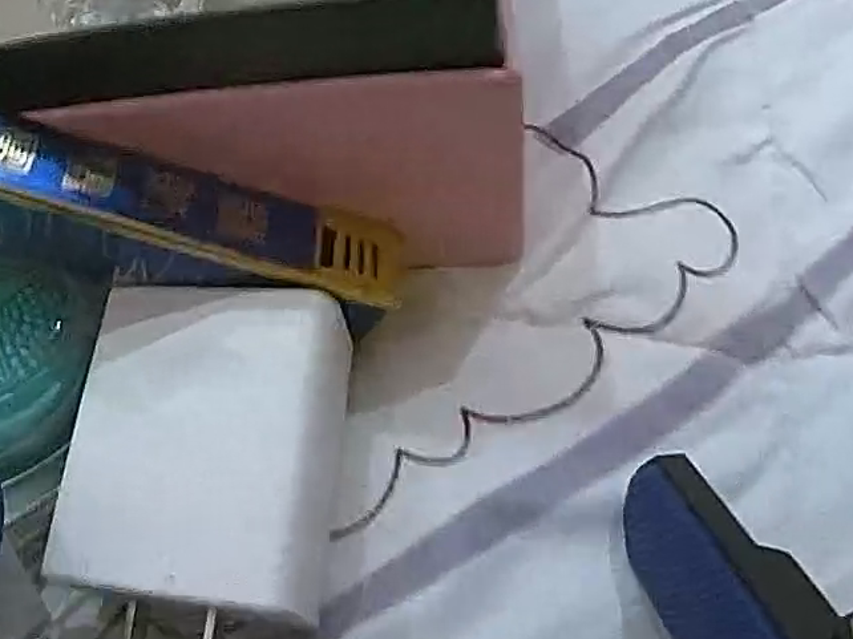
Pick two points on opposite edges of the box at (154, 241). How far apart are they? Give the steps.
Real span: about 1.9 cm
Endpoints: (142, 282), (176, 167)
Apparent span = sqrt((176 - 142)^2 + (282 - 167)^2) = 120 px
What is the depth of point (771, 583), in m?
0.073
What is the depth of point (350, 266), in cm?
13.3
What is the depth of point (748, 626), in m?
0.072
